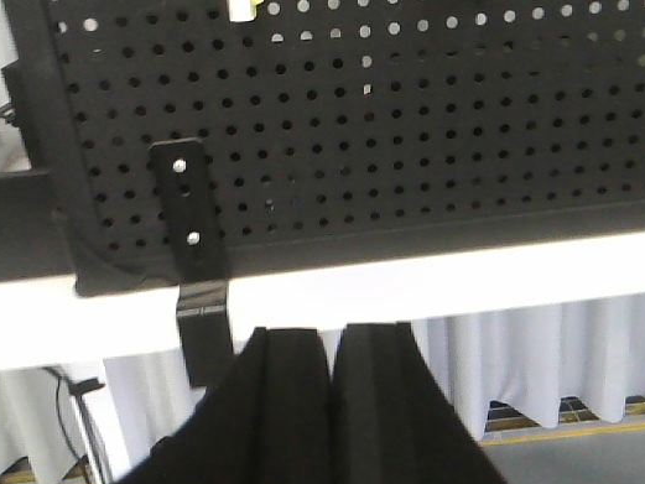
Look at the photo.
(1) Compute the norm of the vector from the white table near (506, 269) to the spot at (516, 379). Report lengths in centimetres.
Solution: 106.8 cm
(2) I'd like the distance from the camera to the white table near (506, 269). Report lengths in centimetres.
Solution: 39.7 cm
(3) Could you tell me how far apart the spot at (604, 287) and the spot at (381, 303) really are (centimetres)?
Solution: 14.2 cm
